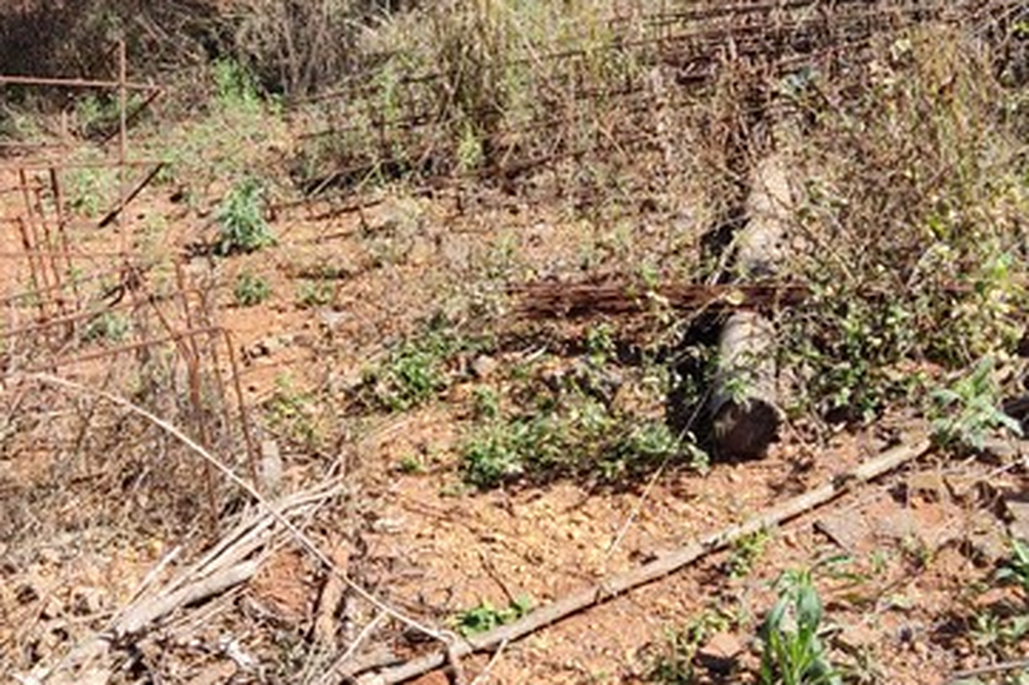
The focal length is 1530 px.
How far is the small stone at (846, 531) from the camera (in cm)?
345.4
